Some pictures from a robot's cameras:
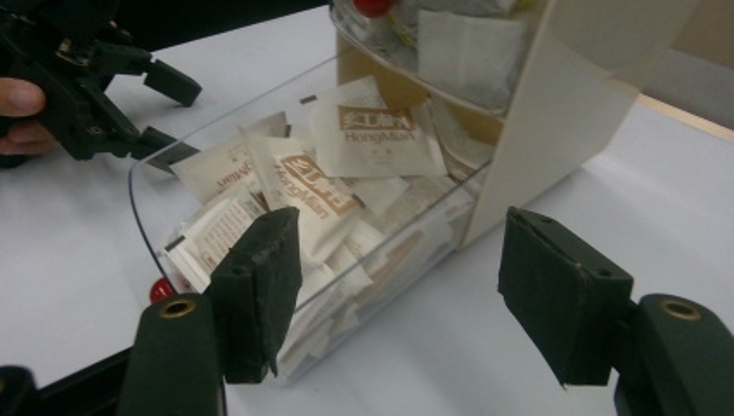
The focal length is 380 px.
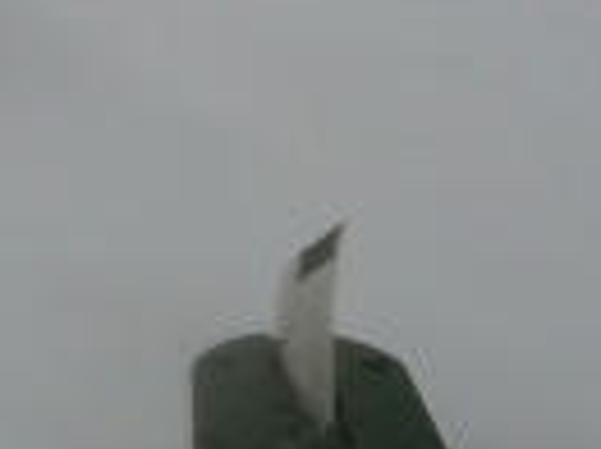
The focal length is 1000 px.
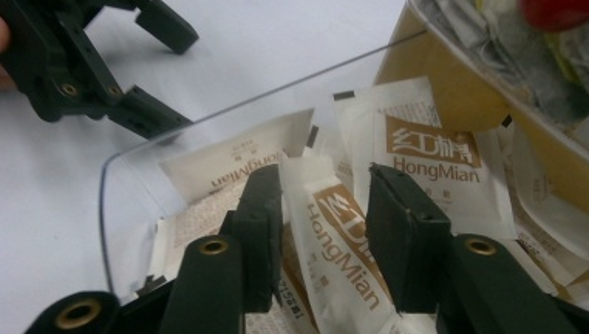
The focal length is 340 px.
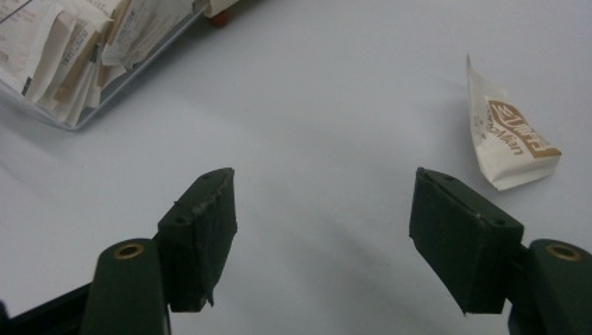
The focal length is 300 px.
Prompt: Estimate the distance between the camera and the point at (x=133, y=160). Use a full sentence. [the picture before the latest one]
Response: The camera sees the point at (x=133, y=160) at a depth of 197 mm.

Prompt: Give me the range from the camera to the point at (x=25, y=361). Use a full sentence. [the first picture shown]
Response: The distance between the lens and the point at (x=25, y=361) is 181 mm.

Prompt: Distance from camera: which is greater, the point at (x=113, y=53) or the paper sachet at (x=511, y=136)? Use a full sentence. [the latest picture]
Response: Out of the point at (x=113, y=53) and the paper sachet at (x=511, y=136), the one further from the camera is the point at (x=113, y=53).

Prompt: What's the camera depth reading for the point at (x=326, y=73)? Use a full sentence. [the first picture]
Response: The depth of the point at (x=326, y=73) is 226 mm.

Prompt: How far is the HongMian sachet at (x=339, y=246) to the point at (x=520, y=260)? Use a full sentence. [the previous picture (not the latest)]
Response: The actual distance between the HongMian sachet at (x=339, y=246) and the point at (x=520, y=260) is close to 75 mm.

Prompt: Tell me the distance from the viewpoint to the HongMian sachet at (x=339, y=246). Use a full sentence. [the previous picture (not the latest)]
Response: The distance between the camera and the HongMian sachet at (x=339, y=246) comes out to 108 mm.

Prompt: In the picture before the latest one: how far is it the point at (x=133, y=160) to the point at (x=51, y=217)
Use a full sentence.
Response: The straight-line distance between the point at (x=133, y=160) and the point at (x=51, y=217) is 50 mm.

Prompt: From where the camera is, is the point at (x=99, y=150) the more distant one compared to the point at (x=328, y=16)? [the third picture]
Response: Nope

